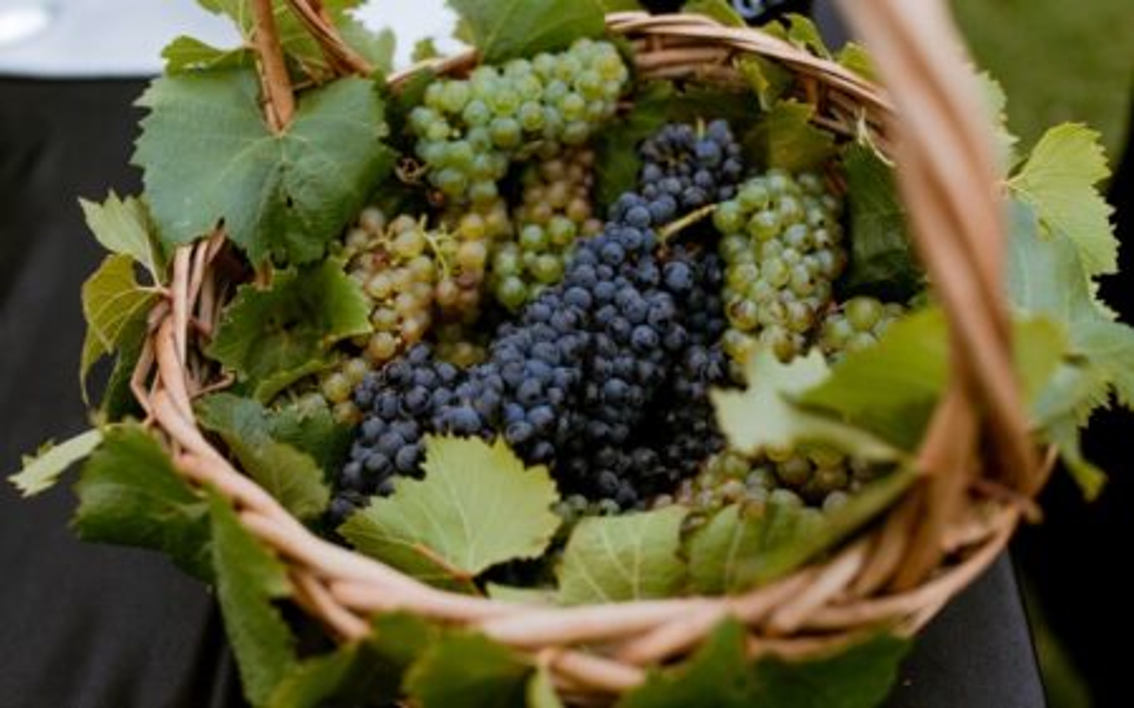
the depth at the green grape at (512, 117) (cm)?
About 94.3 centimeters
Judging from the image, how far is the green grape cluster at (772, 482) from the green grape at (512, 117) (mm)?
About 206 millimeters
